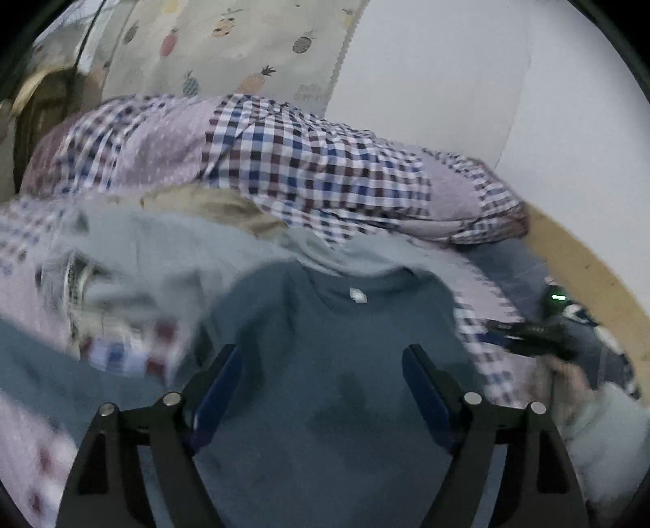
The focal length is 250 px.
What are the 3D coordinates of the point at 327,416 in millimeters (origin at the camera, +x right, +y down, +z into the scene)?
(7, 126, 211)

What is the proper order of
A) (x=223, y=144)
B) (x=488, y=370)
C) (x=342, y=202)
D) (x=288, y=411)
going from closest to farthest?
(x=288, y=411) → (x=488, y=370) → (x=223, y=144) → (x=342, y=202)

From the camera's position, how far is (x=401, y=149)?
73.7 centimetres

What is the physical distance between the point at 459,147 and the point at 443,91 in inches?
12.81

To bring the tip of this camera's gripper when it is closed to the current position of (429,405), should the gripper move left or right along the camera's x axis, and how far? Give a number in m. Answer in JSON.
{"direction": "right", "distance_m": 0.039}

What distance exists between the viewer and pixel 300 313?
27.4 cm

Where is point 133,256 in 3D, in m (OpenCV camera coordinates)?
(-0.211, -0.029, 0.224)

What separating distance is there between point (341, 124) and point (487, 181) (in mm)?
631

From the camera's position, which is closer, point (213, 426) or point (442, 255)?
point (213, 426)

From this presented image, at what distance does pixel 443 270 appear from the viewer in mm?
569

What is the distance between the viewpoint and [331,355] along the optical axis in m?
0.262

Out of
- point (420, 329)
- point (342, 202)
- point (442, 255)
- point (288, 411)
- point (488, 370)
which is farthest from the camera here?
point (442, 255)

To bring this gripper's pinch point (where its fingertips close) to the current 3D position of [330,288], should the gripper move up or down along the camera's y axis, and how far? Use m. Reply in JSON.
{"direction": "up", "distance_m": 0.027}

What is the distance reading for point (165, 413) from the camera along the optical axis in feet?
0.197

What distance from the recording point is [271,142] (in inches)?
20.04

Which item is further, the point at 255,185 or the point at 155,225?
the point at 255,185

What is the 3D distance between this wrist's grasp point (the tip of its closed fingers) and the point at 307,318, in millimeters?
145

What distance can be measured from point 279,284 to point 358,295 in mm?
110

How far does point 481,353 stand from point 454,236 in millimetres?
514

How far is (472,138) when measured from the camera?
100.4 cm

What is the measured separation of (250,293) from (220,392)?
180 millimetres

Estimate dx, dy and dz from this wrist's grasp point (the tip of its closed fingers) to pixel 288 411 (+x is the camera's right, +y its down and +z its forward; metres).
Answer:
(-0.028, 0.081, 0.071)

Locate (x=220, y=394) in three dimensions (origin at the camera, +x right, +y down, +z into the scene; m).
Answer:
(-0.038, 0.042, 0.082)

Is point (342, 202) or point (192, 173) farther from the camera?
point (342, 202)

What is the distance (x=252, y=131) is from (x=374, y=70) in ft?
2.440

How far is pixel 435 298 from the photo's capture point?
36.3 centimetres

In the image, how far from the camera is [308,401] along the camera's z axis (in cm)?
21.8
